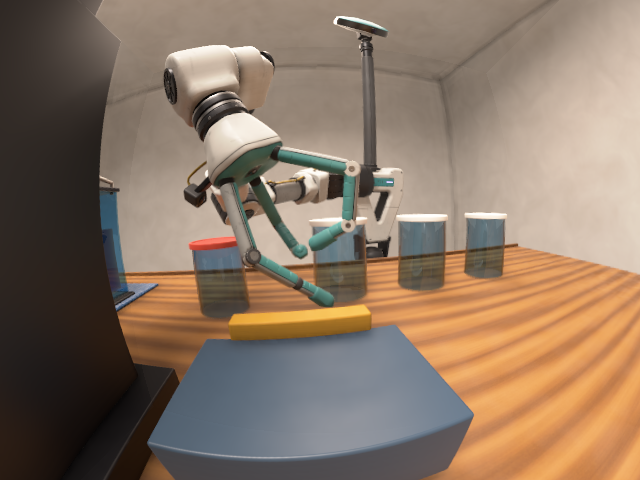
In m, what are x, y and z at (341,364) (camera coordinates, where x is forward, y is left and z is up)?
(0.126, -0.012, -0.070)

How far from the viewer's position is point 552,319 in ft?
0.76

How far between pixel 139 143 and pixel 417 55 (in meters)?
3.91

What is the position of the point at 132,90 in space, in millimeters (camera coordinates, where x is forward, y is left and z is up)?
(2352, 2703, 2155)

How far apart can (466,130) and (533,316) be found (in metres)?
3.30

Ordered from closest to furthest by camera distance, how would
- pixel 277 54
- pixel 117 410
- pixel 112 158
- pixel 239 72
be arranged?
pixel 117 410 → pixel 239 72 → pixel 277 54 → pixel 112 158

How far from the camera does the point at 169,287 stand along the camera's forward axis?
512mm

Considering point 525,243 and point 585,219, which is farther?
point 525,243

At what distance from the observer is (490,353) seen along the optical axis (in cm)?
20.7

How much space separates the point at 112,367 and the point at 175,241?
3235 millimetres

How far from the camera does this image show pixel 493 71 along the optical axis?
6.114 feet

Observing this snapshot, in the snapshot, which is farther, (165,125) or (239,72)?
(165,125)

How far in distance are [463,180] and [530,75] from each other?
172.9 centimetres

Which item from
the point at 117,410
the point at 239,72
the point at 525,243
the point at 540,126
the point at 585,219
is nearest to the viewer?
the point at 117,410

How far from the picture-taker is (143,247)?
2801 millimetres

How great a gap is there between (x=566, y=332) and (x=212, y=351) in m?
0.40

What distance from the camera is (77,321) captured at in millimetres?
99

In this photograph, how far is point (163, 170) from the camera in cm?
271.4

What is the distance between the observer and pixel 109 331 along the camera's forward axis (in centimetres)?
13.0

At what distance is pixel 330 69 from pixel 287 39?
85.1 centimetres

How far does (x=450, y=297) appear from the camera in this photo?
0.38 m

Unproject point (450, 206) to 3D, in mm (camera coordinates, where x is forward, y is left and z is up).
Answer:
(3201, -1888, 485)

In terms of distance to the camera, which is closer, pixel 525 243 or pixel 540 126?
pixel 540 126
